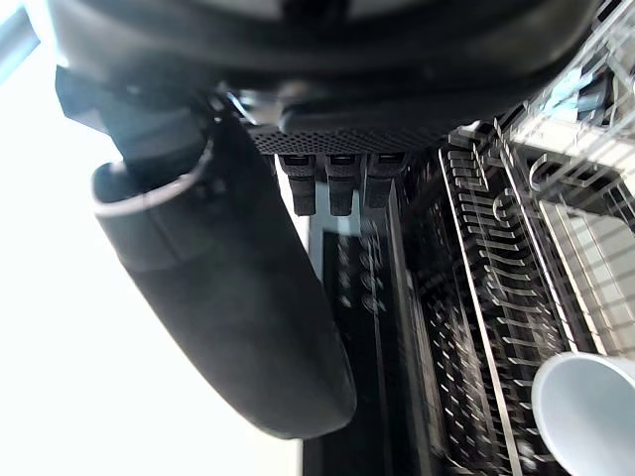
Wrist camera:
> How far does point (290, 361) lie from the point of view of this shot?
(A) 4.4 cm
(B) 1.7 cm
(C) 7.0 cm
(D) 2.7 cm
C
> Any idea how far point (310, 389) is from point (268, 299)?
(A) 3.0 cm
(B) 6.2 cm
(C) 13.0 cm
A
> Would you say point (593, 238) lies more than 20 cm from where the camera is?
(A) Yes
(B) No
A
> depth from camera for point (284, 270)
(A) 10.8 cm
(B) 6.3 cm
B
